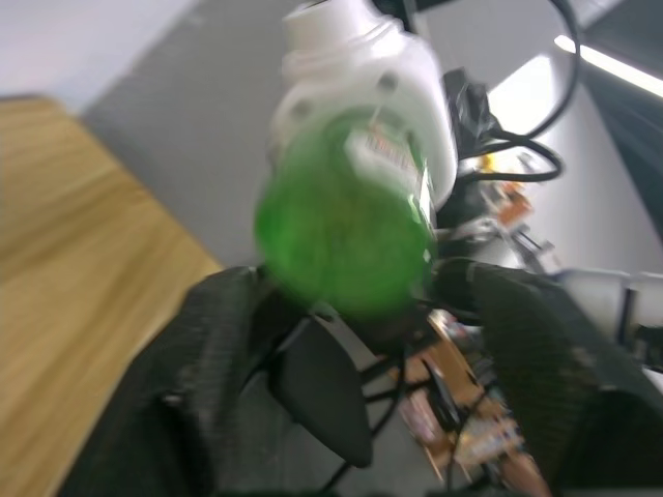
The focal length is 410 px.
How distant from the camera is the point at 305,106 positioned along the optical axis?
4.64 inches

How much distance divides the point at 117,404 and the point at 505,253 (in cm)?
29.5

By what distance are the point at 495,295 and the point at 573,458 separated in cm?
3.4

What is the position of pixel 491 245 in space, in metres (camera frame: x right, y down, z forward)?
(0.119, -0.001, 0.298)

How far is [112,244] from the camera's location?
0.409 m

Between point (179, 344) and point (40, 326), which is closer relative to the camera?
point (179, 344)

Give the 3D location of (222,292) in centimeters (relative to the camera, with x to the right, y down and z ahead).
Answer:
(-2.2, 0.9, 8.4)

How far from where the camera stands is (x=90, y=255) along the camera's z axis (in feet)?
1.238

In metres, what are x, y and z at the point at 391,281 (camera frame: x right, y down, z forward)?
(0.014, 0.008, 0.094)

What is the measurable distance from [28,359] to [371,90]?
0.956ft

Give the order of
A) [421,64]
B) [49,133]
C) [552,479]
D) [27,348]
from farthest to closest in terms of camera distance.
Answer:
[49,133]
[27,348]
[421,64]
[552,479]

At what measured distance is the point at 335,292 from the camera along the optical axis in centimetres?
9.6

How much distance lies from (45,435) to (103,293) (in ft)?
0.442

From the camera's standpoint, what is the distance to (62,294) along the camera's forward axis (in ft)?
1.072

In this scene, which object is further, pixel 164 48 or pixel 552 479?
pixel 164 48

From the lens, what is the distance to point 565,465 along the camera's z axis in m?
0.065

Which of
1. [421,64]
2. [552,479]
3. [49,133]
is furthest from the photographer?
[49,133]

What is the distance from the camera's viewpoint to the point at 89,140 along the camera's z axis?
0.489m

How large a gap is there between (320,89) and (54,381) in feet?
0.916

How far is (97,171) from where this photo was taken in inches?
18.29

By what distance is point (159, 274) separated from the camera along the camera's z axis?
43.8cm

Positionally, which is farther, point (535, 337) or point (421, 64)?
point (421, 64)

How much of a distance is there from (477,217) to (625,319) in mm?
124
